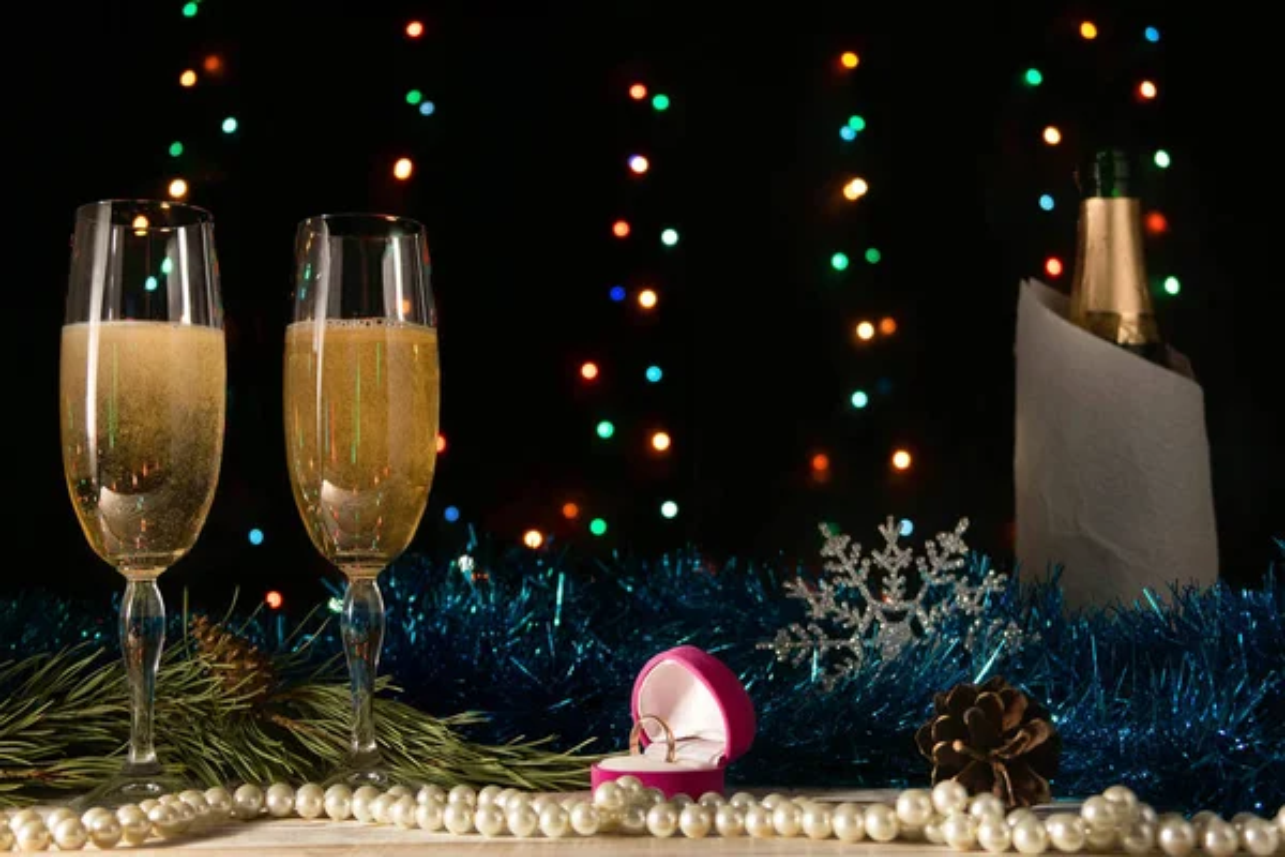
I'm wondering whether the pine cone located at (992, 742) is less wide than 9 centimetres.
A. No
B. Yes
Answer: B
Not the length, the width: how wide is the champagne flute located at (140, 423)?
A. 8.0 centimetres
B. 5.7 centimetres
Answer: B
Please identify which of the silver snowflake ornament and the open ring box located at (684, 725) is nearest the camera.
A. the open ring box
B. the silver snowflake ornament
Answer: A
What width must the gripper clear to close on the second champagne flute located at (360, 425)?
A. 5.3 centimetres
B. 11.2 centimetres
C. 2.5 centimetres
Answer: A
